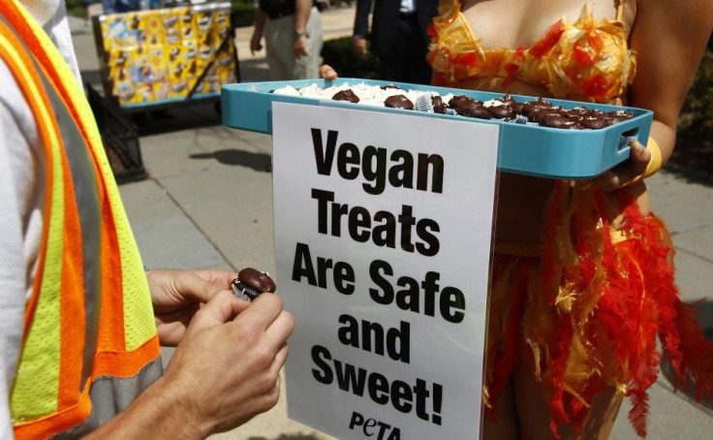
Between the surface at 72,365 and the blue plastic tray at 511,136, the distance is 19.8 in.
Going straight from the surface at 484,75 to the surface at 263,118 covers 12.0 in.
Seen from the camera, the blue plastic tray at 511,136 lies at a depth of 42.7 in.
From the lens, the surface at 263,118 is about 47.7 in away.
